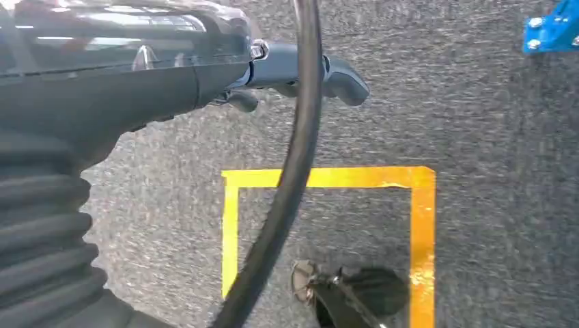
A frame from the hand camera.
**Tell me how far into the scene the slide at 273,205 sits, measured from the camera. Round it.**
no slide in view

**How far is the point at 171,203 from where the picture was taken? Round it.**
61 cm

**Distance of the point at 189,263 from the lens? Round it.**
58 cm

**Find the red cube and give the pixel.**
not in view

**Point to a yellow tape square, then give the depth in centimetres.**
328,179, 49 cm

